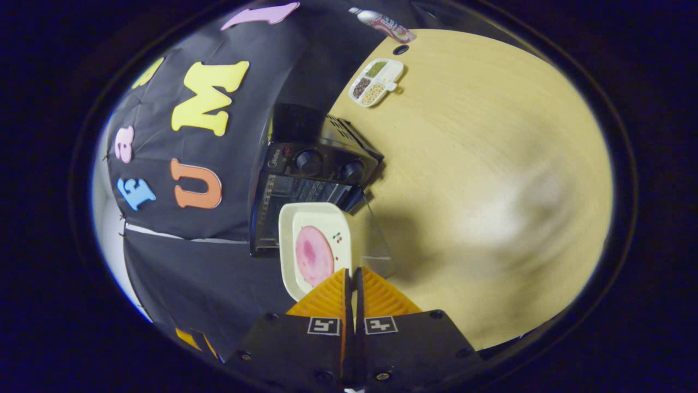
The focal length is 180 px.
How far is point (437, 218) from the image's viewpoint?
205 millimetres

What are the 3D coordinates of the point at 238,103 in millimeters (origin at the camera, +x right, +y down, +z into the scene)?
(-395, -389, 424)

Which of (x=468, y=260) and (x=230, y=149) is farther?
(x=230, y=149)

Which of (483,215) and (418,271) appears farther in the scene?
(418,271)

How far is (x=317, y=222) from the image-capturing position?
0.19 meters

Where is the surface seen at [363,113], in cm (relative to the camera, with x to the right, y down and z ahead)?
(3.1, -21.9, 34.4)

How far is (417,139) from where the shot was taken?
9.13 inches

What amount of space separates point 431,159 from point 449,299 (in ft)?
0.73

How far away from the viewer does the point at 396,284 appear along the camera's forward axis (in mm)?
247

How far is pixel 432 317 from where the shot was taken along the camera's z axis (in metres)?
0.06

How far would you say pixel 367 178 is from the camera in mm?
293

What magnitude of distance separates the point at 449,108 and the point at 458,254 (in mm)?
224

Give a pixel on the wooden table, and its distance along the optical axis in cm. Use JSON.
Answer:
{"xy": [479, 164], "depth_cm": 15.8}

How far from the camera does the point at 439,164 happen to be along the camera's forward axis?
0.20m

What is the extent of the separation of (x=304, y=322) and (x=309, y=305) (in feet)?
0.08

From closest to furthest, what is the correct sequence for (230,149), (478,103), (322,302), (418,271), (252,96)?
(322,302), (478,103), (418,271), (252,96), (230,149)

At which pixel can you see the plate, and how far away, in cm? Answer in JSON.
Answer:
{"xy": [316, 254], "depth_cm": 18.5}

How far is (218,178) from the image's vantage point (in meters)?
0.63

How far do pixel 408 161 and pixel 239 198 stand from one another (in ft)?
2.74
